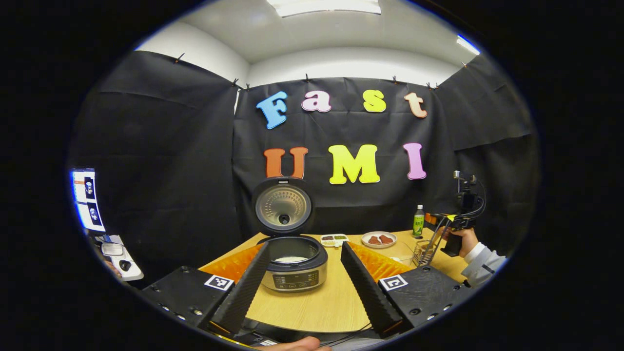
What's the distance to the small divided dish at [334, 239] from the camera position, in centimeters? Tell me briefly. The small divided dish at [334, 239] sits about 80.2 centimeters away.
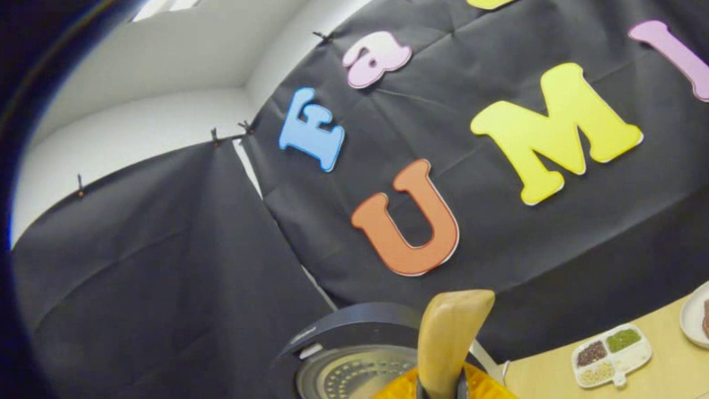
What's the distance to the spoon at [448, 338] from the camera position, in centimeters? Tell me briefly. The spoon at [448, 338] sits about 9.7 centimeters away.
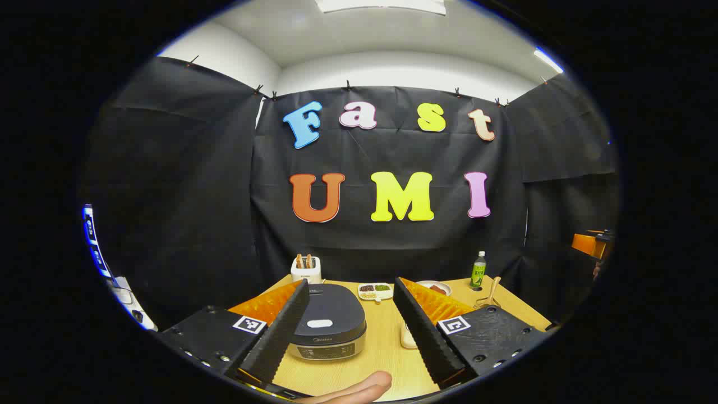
What's the distance to pixel [286, 320] from the camera position, in centimeters? Tell me briefly. Pixel [286, 320] sits about 7.6 centimeters away.
